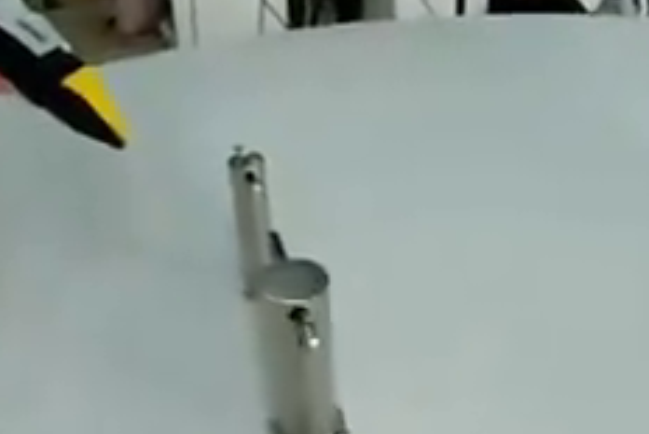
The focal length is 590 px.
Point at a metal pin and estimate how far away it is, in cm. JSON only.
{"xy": [292, 287], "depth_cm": 15.3}
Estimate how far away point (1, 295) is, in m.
0.264
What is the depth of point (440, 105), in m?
0.416
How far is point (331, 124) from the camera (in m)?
0.395
